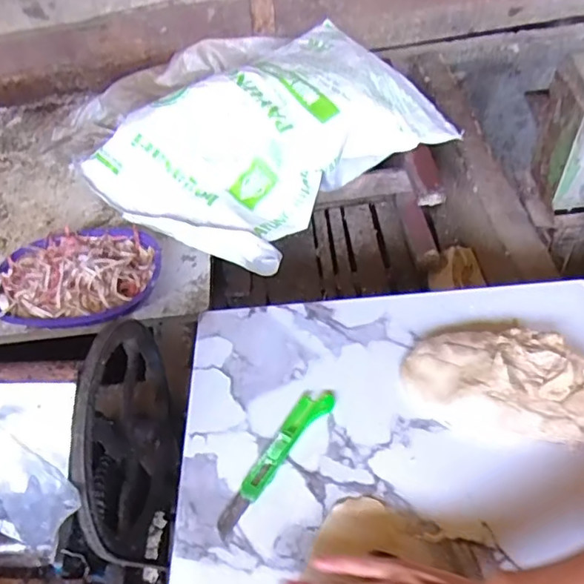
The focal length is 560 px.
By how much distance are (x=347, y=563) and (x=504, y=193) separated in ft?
3.009

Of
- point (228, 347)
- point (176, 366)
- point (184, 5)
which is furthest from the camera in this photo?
point (184, 5)

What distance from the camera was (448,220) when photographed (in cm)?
132.0

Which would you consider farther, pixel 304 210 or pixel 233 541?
pixel 304 210

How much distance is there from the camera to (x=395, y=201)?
136.7 cm

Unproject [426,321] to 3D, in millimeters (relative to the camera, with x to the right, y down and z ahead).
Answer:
(169, 37, 707)

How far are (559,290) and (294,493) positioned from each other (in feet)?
1.369

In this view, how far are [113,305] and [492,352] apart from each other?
2.093ft

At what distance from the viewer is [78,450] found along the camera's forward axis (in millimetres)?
521

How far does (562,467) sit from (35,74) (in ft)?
5.003

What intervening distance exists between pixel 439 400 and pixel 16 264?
808mm

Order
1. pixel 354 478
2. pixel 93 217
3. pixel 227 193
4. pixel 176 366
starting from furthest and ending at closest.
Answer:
pixel 93 217, pixel 227 193, pixel 176 366, pixel 354 478

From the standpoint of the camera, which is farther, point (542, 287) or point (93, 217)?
point (93, 217)

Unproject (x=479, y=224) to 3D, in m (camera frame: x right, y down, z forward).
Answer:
(0.391, -0.140, 1.178)

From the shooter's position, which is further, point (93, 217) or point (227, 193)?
point (93, 217)

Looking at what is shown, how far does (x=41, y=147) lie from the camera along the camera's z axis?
1.385 m

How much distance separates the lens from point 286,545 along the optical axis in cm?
55.1

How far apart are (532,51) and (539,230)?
0.807 m

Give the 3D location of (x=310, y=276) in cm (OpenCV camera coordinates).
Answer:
(4.3, -3.4, 128.1)

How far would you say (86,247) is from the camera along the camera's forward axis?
1.051 meters

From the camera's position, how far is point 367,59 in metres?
1.235

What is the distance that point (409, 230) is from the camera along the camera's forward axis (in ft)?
4.260

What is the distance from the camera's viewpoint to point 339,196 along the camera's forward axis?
130.3 cm
